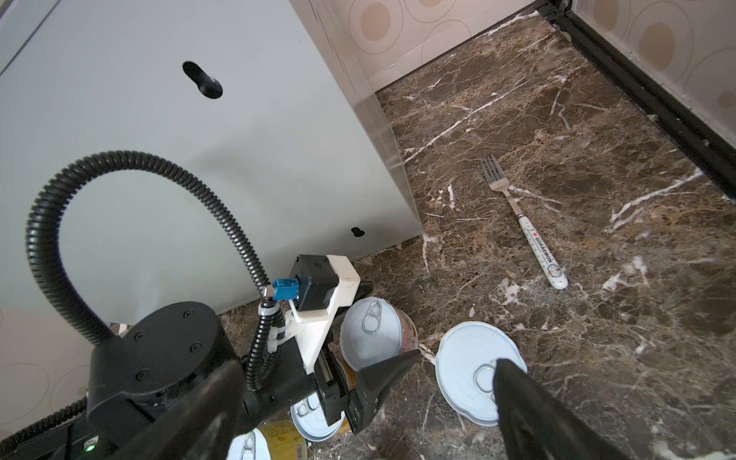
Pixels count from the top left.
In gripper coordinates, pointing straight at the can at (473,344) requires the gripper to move down.
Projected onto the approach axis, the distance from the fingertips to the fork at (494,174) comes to 27.9 cm.
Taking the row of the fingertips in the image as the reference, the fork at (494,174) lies above it.
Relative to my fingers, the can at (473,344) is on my right.
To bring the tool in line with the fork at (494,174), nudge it right.
